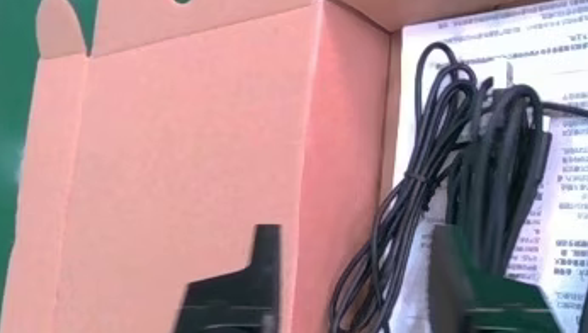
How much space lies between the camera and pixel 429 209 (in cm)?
32.3

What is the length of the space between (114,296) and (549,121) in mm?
253

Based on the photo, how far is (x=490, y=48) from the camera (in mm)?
320

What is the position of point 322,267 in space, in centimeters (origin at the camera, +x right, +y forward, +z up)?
(1.3, 33.5, -4.7)

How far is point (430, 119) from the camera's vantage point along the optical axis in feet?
1.065

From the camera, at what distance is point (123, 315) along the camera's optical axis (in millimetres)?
407

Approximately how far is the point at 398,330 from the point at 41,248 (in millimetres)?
259

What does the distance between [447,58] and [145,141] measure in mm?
183

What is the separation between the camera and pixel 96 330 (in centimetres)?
42.2

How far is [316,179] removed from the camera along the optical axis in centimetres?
34.0

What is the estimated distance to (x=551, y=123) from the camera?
11.59 inches

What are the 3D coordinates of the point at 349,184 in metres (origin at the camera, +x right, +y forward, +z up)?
(0.026, 0.347, -0.009)

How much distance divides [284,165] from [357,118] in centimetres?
4.1

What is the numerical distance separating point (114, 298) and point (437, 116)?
0.693ft

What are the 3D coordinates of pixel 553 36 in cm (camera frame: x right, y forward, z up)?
(10.5, 30.1, 5.2)

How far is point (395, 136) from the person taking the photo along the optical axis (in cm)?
35.0

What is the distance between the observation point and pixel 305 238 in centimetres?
33.3
